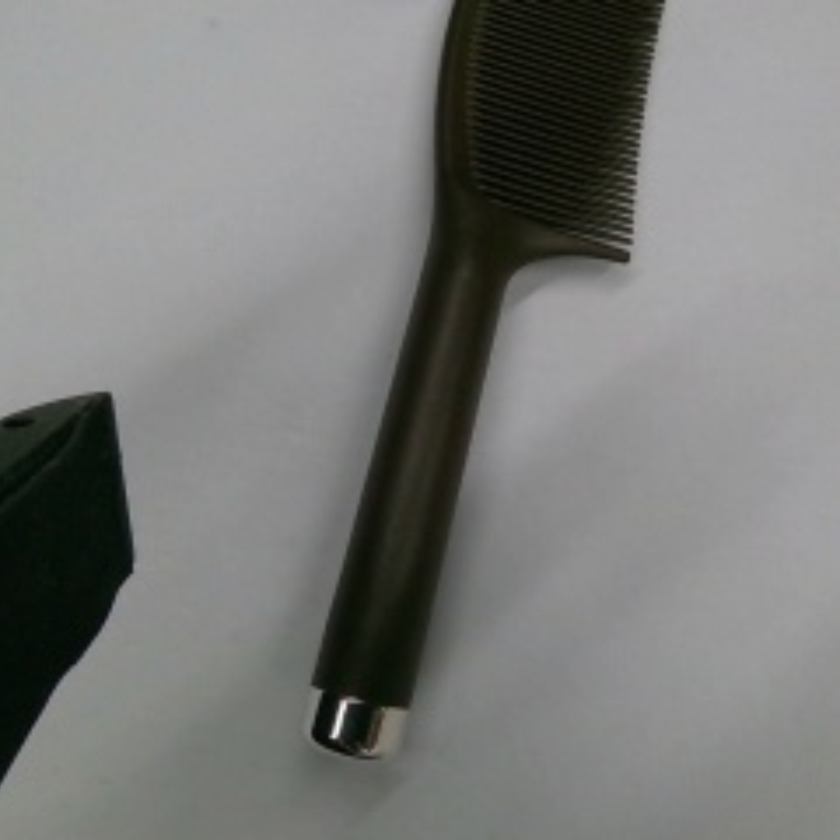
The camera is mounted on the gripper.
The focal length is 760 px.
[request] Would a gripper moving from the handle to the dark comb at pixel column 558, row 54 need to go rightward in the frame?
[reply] yes
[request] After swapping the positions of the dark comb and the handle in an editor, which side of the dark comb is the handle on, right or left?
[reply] right
